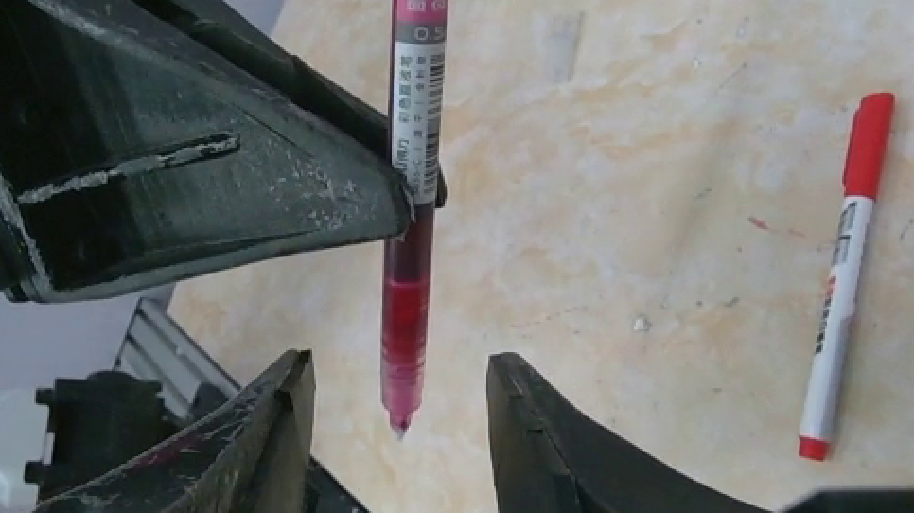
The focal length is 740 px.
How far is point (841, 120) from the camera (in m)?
0.299
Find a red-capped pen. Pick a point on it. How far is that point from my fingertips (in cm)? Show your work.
Where the fingertips would meet: pixel (403, 373), depth ≈ 14.9 cm
Red-capped pen: pixel (873, 120), depth ≈ 28.0 cm
Forward = object depth - fingertip depth = 28.0 - 14.9 = 13.1 cm
Right of the fingertips ≈ 17.6 cm
Down from the fingertips ≈ -7.8 cm
Total distance = √(forward² + right² + down²) = √(13.1² + 17.6² + (-7.8)²) = 23.3 cm
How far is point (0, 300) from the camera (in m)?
0.717
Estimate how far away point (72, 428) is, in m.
0.448
